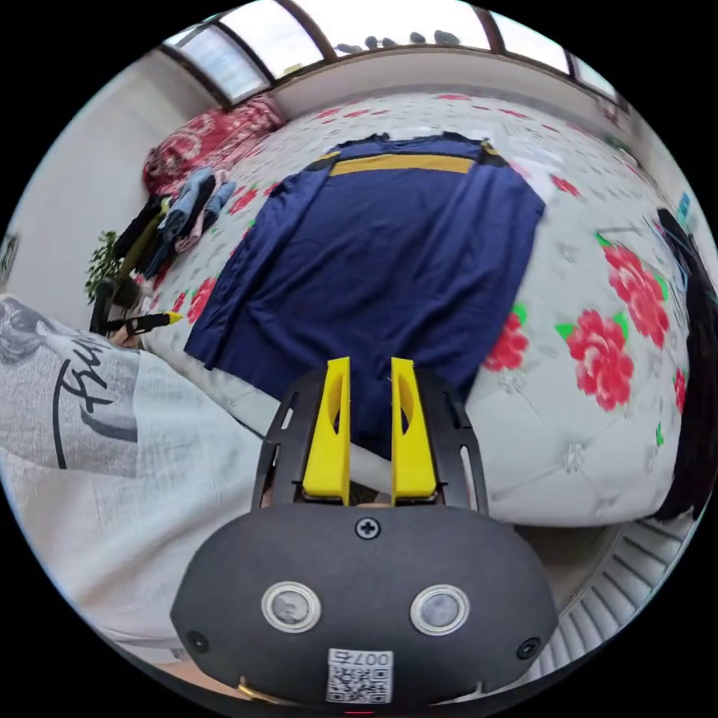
Input: Tell me the distance from the viewpoint to the surface at (241, 243). Say it as you would aloud.
Output: Thirty-eight centimetres
Input: What's the depth of the surface at (393, 249) in this frame? Say it as you would aloud.
Output: Twenty-four centimetres
Input: How far is the surface at (535, 462) from the surface at (412, 310)? Say it as you would aloud.
Output: Twenty centimetres
